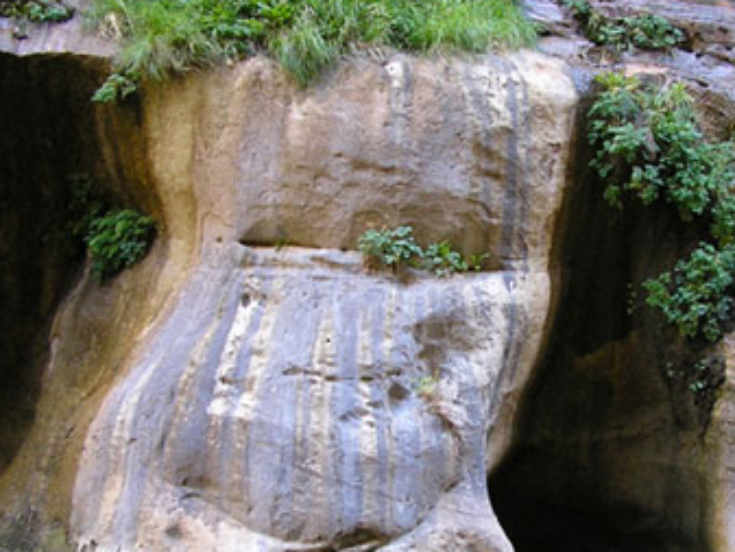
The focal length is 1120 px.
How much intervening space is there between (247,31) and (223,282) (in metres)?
1.85

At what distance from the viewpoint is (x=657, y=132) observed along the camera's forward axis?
26.9 ft

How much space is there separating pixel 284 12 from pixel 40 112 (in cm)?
200

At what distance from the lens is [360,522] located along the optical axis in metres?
6.66

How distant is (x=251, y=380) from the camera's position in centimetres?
700

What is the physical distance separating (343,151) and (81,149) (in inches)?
88.4

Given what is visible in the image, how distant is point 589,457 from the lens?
8.85m

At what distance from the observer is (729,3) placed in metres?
10.5

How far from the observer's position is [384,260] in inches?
296

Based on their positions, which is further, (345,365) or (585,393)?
(585,393)

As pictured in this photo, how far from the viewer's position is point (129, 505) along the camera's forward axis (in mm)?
6837

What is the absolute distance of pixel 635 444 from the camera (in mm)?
8649

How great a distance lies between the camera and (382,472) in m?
6.83

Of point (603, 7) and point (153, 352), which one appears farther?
point (603, 7)

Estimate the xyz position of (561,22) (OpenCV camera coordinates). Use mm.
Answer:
(1680, -2183, 9704)

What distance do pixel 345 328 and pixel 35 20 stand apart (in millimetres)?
3330

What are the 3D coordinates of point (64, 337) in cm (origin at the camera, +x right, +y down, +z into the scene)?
(-228, 47, 865)

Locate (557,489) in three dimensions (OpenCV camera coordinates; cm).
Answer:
(155, 175, 900)

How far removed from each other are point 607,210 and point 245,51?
2.88 meters

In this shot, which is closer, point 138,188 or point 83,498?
point 83,498

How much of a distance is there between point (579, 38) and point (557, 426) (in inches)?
130
